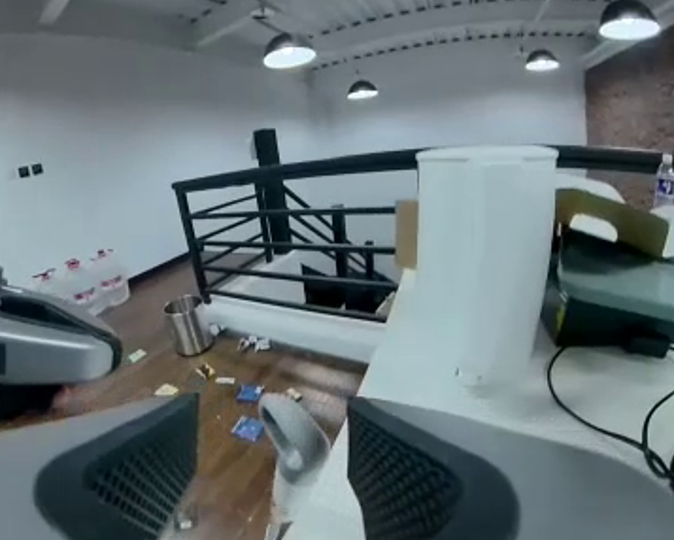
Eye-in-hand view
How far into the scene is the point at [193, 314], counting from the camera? 1.44m
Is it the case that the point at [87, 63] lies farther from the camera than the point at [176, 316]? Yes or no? yes
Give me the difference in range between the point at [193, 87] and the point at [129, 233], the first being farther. 0.48m
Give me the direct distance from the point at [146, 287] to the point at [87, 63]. 2.36m
